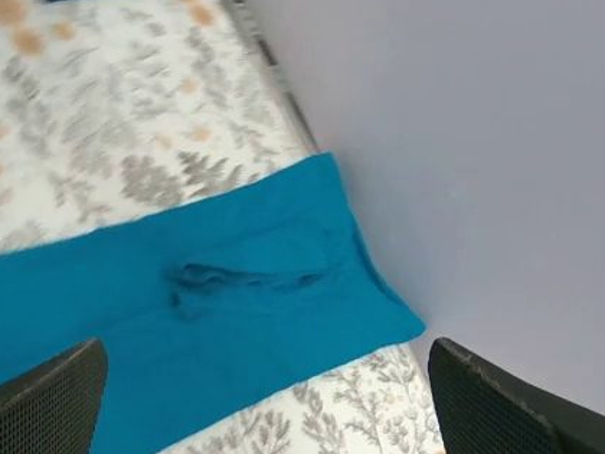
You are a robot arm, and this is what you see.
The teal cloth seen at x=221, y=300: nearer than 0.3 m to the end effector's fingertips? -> no
